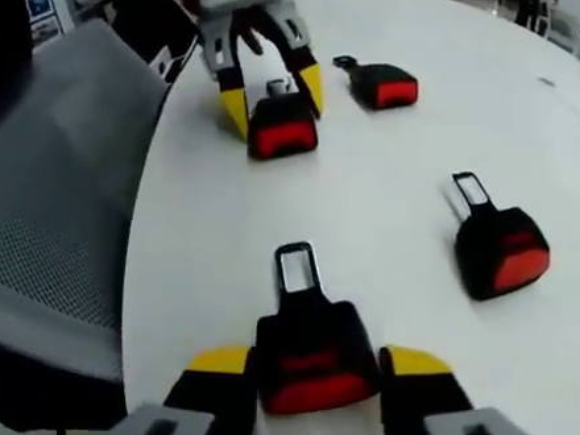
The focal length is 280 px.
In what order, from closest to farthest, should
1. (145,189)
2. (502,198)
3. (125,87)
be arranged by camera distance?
1. (502,198)
2. (145,189)
3. (125,87)

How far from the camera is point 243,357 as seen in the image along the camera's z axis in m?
0.10

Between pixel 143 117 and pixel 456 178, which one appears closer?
pixel 456 178

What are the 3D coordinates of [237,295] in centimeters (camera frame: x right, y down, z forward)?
(-3.0, 4.5, 15.4)

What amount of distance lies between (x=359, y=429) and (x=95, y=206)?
270 millimetres

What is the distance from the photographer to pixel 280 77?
330mm

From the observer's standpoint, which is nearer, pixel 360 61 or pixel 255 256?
pixel 255 256

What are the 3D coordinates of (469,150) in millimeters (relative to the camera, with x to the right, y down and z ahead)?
(152, -58, 196)

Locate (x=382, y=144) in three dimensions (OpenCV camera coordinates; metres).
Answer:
(0.076, -0.061, 0.214)

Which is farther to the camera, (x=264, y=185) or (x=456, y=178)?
(x=264, y=185)

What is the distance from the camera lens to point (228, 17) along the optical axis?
203mm

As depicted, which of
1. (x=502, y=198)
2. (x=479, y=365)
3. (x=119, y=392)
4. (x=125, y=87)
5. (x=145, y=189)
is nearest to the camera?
(x=479, y=365)

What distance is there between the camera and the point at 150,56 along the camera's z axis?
95.9 cm

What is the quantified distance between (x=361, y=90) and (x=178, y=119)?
21.4 centimetres

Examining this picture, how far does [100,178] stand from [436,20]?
0.81m

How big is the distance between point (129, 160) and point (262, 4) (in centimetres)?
22.6

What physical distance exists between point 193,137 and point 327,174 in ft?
0.51

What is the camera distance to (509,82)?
0.914ft

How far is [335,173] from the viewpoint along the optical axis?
0.20 m

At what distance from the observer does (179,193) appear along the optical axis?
0.22 m

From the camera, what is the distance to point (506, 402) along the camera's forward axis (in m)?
0.09

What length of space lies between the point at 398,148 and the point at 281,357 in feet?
0.59

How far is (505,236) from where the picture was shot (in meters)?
0.11
